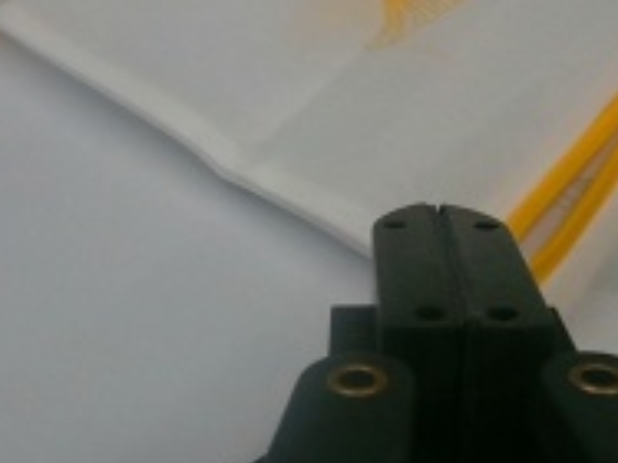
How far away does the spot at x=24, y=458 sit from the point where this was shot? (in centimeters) Maybe 15 cm.
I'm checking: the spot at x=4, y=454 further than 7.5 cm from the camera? yes
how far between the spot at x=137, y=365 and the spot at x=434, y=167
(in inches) Close to 3 in.
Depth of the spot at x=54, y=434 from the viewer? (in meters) 0.15 m, roughly.
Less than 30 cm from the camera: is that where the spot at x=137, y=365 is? yes
